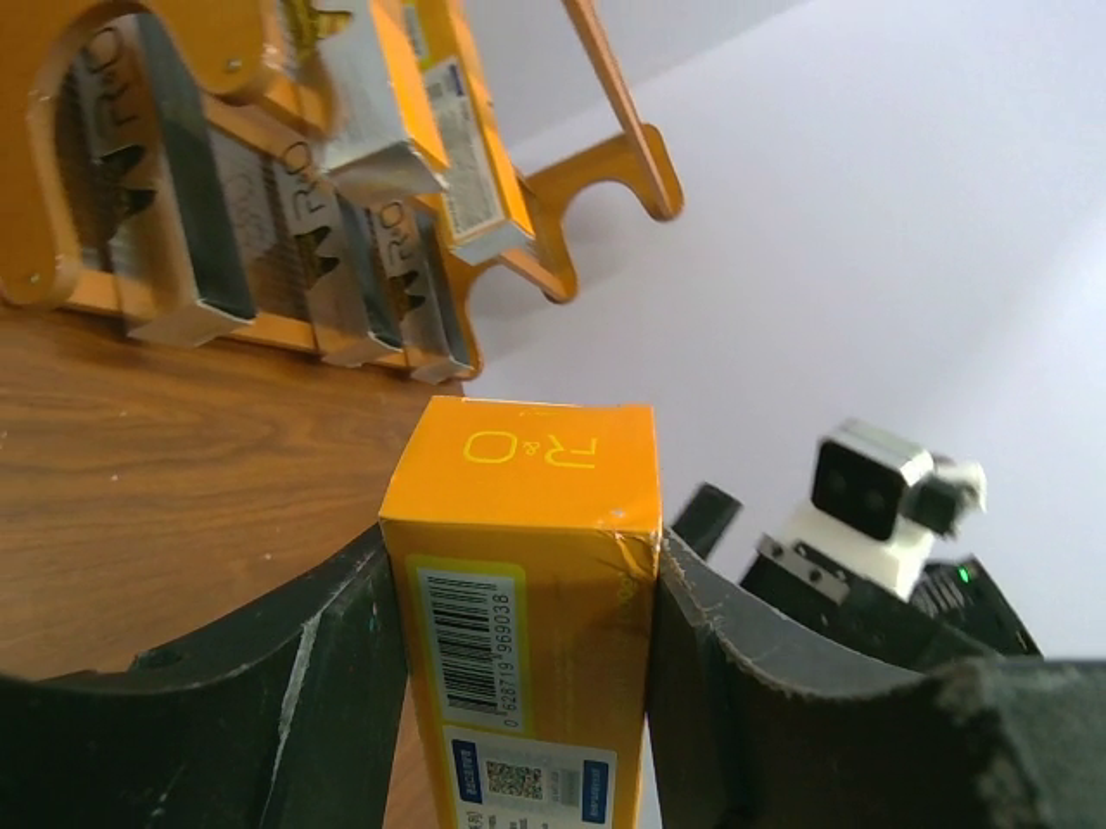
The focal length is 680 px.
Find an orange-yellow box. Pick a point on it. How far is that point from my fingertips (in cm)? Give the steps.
Where the fingertips would meet: at (526, 531), depth ≈ 14.8 cm
Orange-yellow box: at (521, 513), depth ≈ 11.1 cm
Ahead = object depth - fingertip depth = 11.1 - 14.8 = -3.7 cm
Right of the fingertips ≈ 0.1 cm
Down from the fingertips ≈ -0.9 cm
Distance = sqrt(ahead^2 + right^2 + down^2) = sqrt((-3.7)^2 + 0.1^2 + (-0.9)^2) = 3.8 cm
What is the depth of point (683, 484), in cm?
76.4
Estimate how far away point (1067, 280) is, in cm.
66.2
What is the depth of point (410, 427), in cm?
64.1
